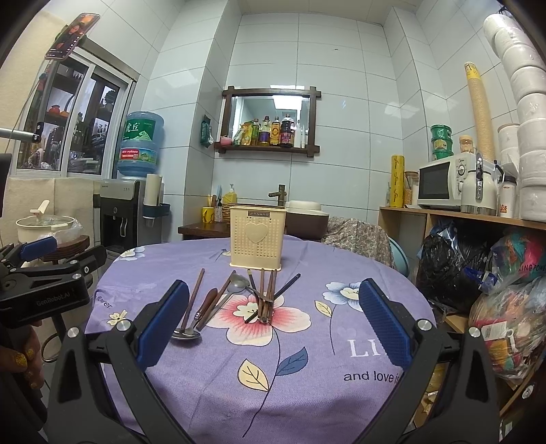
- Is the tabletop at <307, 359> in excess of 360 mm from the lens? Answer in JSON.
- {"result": false}
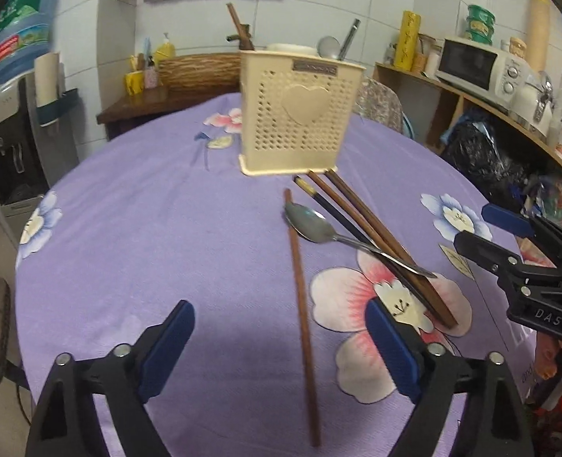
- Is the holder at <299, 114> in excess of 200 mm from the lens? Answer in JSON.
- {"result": true}
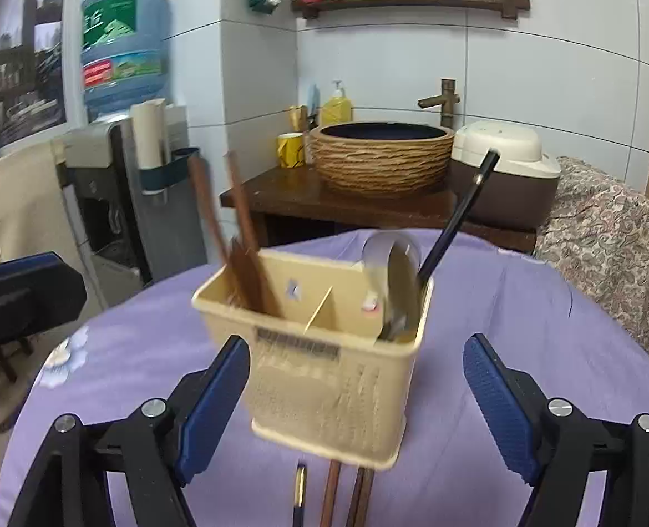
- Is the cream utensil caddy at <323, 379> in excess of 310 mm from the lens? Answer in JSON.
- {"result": false}
